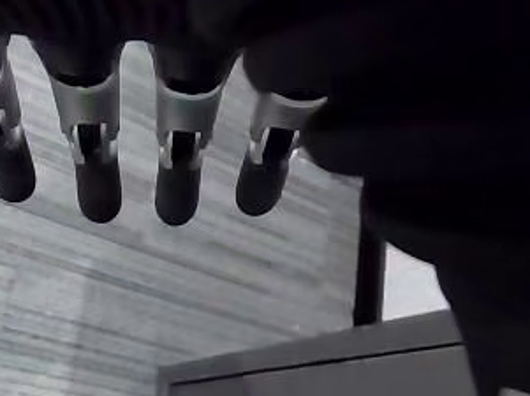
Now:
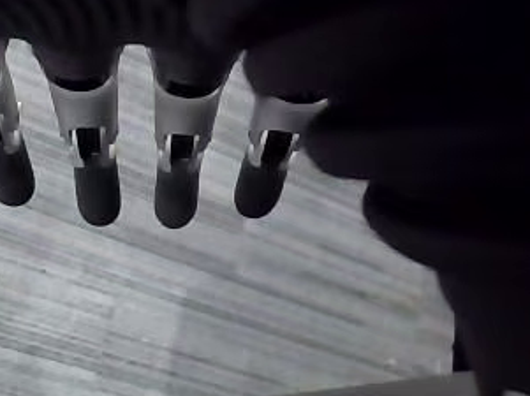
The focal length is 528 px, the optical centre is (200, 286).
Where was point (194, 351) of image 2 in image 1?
[101, 322]
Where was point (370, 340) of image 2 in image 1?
[279, 309]
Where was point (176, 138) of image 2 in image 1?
on the gripper
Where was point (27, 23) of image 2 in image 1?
on the gripper
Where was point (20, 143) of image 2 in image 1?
on the gripper
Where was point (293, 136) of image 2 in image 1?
on the gripper
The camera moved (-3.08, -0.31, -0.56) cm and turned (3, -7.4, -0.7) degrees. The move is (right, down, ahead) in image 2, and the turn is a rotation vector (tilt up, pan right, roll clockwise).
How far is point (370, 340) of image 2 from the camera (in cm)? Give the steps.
Same point in image 1: (279, 309)
Lens distortion: small
Without the rotation = (279, 309) rotated by (-3, 7.4, 0.7) degrees = (350, 339)
Disparity in x = 350 - 370 = -20 px
Pixels from centre = 350 - 200 = 150 px
Depth = (focal length · move right - pixels from centre · move ahead) / disparity = (528 · (-3.08) - 150 · (-0.56)) / (-20) = (-1626.24 - (-84)) / (-20) = -1542.24 / (-20) = 77.1 cm
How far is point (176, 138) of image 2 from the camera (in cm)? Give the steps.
Same point in image 1: it moves with the camera, so can't triangulate
Depth by eye ≈ 16.1 cm
